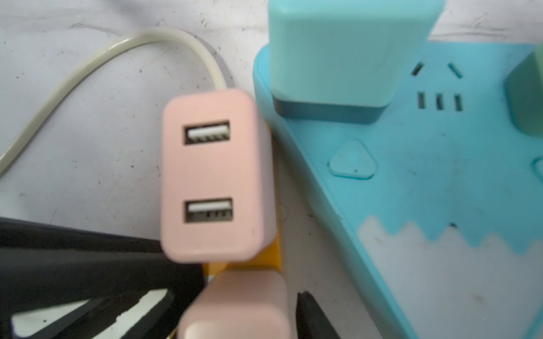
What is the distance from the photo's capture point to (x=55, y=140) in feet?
0.485

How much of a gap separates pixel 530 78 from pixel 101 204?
0.663 feet

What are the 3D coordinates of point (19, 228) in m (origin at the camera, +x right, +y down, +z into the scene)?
(-0.089, 0.020, 0.076)

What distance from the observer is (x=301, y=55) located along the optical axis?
0.228 ft

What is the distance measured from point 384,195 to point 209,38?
133 mm

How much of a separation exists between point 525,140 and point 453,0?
0.094m

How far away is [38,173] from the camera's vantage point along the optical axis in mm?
145

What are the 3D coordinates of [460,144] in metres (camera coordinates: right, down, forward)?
(0.066, -0.008, 0.090)

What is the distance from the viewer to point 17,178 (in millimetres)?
146

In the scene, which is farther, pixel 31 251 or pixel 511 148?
pixel 511 148

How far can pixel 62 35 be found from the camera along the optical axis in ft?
0.528

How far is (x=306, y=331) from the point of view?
2.91 inches

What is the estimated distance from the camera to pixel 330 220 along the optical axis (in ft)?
0.310

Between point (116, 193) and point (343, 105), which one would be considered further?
point (116, 193)

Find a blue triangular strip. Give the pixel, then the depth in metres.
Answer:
[431, 186], 0.086 metres

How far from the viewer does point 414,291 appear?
75mm

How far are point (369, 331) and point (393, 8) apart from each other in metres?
0.124

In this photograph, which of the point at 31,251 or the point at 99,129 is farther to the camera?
the point at 99,129
